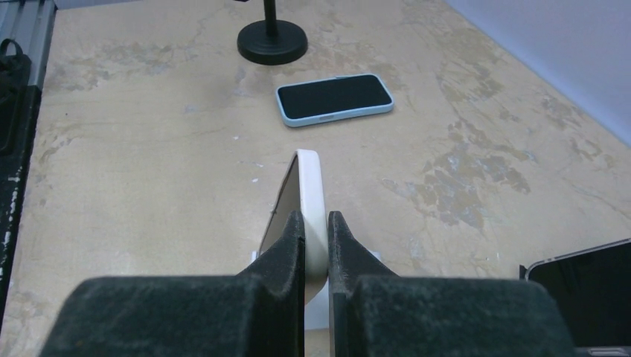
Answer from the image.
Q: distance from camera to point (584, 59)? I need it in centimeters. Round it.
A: 47 centimeters
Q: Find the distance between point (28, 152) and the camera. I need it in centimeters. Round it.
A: 37 centimeters
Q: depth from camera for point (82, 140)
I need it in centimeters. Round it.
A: 38 centimeters
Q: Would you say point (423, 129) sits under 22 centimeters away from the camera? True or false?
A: false
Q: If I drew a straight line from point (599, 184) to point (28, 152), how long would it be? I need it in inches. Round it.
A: 26 inches
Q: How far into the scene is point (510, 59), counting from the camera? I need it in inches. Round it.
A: 21 inches
